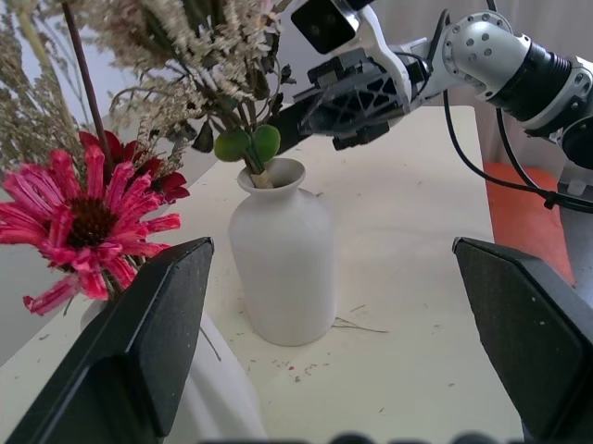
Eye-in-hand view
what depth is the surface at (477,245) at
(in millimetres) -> 94 mm.
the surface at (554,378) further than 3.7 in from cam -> No.
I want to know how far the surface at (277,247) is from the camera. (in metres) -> 0.24 m.
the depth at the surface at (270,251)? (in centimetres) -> 24 cm.
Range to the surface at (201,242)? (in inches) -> 4 in.
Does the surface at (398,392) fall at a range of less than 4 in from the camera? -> No.
